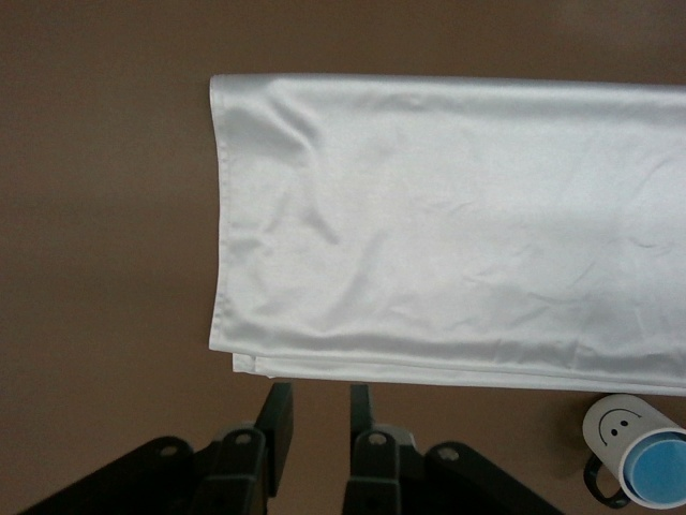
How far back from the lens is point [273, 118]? Approx. 18.0 in.
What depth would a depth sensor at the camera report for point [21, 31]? Approx. 18.4 in.
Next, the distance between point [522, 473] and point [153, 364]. Approx. 19.4 in.
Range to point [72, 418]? Approx. 21.3 in.
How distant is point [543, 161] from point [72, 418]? Approx. 26.3 in.
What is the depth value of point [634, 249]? Approx. 18.7 in.
